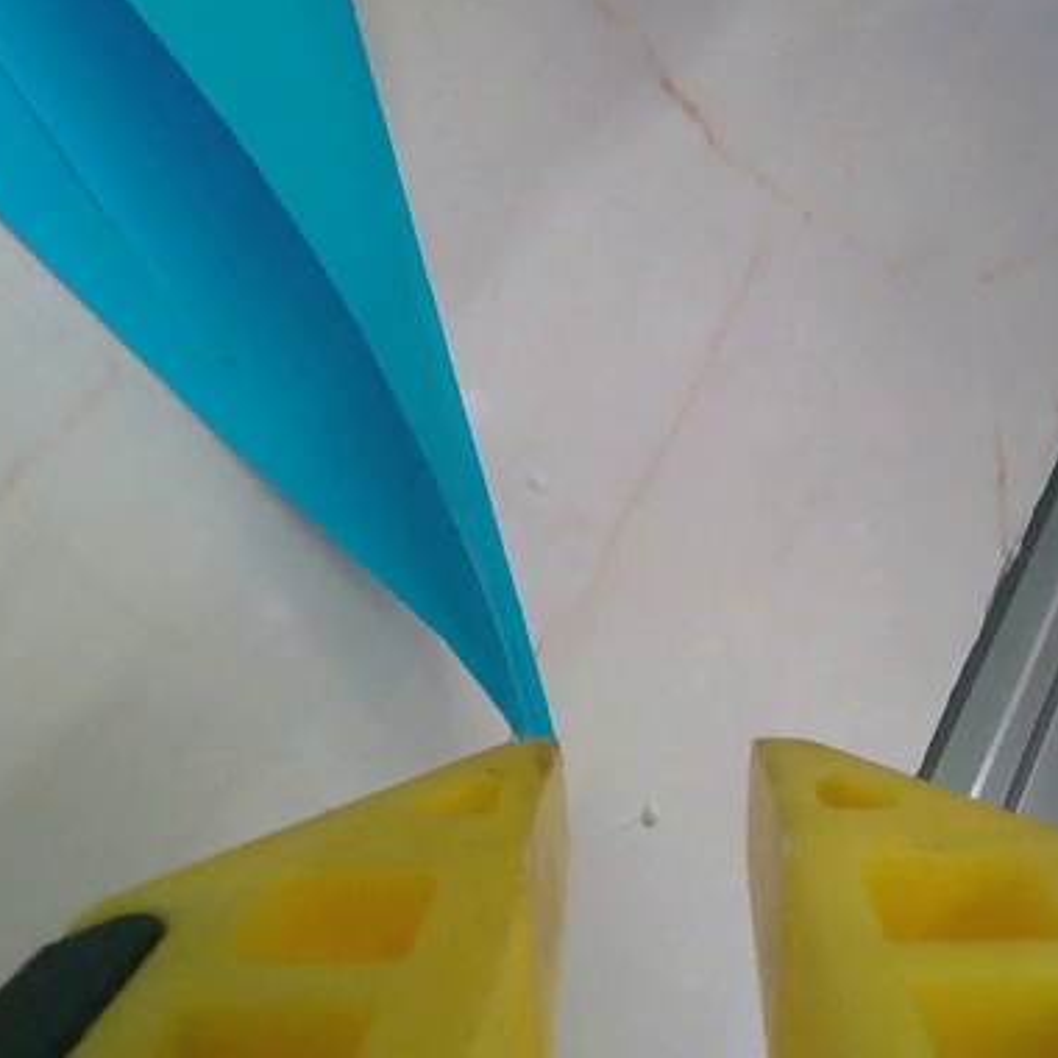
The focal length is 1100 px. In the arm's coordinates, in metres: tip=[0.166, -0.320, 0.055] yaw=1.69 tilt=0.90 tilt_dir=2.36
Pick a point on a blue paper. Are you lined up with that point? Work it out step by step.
Blue paper: at (109, 165)
Where the gripper would land if lowered straight down: (391, 715)
Offset right in the image ≈ -0.033 m
Offset up in the image ≈ 0.057 m
Image right, in the arm's axes = (cos(yaw), sin(yaw)) = (cos(1.69), sin(1.69)) = (-0.119, 0.993)
Image up, in the arm's axes = (-sin(yaw), cos(yaw)) = (-0.993, -0.119)
Move = offset right × image right + offset up × image up = -0.033 × (-0.119, 0.993) + 0.057 × (-0.993, -0.119) = (-0.053, -0.040) m
Goal = tip + move = (0.166, -0.320) + (-0.053, -0.040) = (0.113, -0.360) m
Distance to move = √((-0.053)² + (-0.040)²) = 0.066 m
Lined up (within 0.02 m)? 0.066 ≥ 0.02, so no
